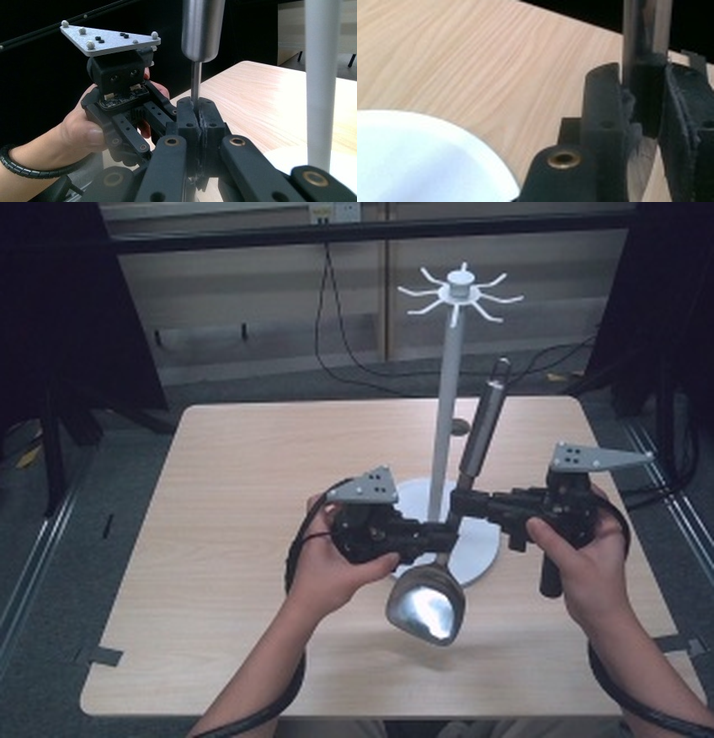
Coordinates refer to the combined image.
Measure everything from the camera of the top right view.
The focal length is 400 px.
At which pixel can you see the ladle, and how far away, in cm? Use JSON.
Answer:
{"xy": [646, 26], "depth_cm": 9.0}

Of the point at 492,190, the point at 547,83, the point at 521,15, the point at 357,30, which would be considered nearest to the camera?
the point at 492,190

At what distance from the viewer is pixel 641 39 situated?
0.092 metres

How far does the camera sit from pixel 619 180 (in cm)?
7.8

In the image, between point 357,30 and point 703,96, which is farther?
point 357,30

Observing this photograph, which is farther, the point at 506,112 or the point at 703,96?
the point at 506,112

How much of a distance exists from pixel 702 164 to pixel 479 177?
23.2cm

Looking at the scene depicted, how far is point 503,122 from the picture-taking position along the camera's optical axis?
34.3 cm

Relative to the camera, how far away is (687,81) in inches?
3.58

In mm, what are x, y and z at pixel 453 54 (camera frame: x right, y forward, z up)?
(-76, 399, 46)

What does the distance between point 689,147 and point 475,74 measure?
32.0cm

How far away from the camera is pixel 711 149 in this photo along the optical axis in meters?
0.071

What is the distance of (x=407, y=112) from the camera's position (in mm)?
325

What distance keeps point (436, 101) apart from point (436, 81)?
0.026 metres

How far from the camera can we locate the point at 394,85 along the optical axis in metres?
0.362

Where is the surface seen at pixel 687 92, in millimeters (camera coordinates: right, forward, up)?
(34, 86, 2)

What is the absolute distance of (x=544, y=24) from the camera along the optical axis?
452 millimetres

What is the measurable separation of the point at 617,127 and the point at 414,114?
0.883 feet
